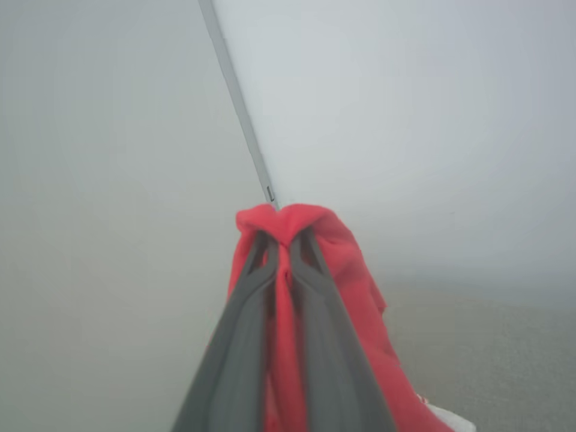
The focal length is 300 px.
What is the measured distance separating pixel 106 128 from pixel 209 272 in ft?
0.898

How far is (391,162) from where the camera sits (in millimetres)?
495

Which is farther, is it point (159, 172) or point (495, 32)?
point (159, 172)

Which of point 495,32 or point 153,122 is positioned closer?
point 495,32

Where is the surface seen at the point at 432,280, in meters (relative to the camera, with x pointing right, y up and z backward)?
(0.290, -0.130, -0.581)

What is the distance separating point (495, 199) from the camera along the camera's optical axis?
443 mm

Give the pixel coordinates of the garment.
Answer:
[351, 270]

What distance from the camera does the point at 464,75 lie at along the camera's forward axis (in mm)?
377

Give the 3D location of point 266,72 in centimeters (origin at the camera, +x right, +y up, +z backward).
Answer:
(-3.8, 25.4, -51.5)

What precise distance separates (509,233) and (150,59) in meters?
0.645

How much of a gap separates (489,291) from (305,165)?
1.385 feet

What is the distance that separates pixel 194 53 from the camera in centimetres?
50.9

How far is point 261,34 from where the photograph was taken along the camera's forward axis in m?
0.482

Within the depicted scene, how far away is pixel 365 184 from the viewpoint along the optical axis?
1.776 ft

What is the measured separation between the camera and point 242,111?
56.2 cm

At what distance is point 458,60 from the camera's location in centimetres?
37.2

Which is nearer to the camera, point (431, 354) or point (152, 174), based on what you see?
point (431, 354)

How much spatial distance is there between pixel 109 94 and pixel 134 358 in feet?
1.302
